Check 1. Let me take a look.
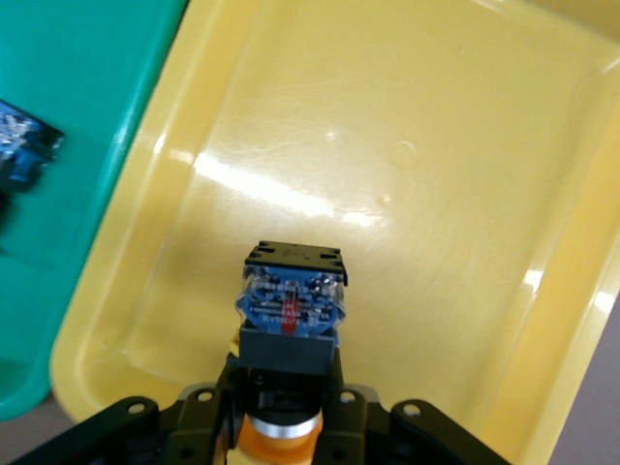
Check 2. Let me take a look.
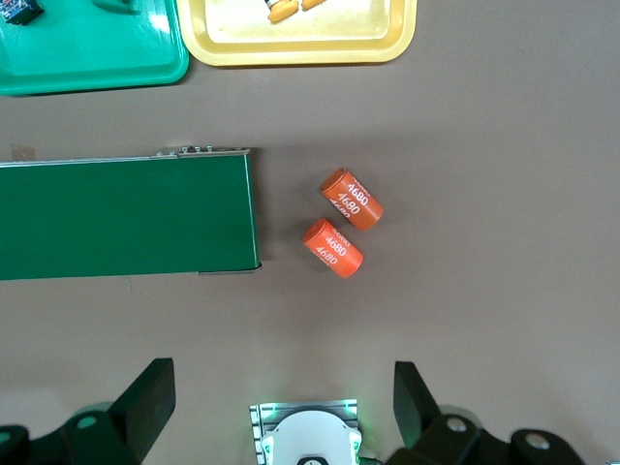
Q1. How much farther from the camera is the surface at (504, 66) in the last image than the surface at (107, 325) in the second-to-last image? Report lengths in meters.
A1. 0.270

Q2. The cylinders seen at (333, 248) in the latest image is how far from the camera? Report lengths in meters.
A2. 0.518

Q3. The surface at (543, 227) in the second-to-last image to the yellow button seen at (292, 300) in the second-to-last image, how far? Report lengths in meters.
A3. 0.177

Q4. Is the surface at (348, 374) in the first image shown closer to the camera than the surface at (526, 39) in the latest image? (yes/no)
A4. Yes

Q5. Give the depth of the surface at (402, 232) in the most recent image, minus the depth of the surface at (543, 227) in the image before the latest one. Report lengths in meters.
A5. 0.325

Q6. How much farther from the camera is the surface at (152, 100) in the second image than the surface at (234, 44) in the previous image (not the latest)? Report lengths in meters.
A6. 0.267

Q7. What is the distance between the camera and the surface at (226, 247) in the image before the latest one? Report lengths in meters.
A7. 0.215

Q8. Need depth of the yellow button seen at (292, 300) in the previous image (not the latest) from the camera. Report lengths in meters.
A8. 0.136

